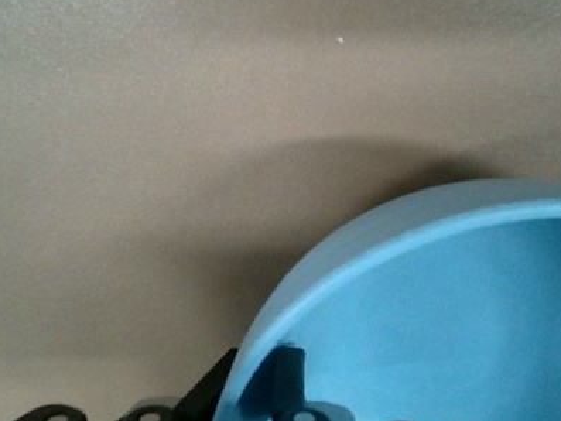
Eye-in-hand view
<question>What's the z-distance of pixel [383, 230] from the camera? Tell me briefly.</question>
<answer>Its depth is about 12 centimetres.</answer>
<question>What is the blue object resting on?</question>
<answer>It is resting on a plain beige-brown surface.</answer>
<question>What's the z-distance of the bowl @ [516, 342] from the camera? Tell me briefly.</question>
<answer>Depth: 17 centimetres.</answer>
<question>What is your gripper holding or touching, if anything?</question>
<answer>My gripper's black fingers are at the rim of the blue bowl, with one on either side of its wall.</answer>
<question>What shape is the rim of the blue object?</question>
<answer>The visible part of its rim is curved, like part of a circle.</answer>
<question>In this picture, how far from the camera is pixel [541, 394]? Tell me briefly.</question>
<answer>Roughly 17 centimetres from the viewpoint.</answer>
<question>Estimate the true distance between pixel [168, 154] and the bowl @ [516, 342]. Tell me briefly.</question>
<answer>The distance is about 12 centimetres.</answer>
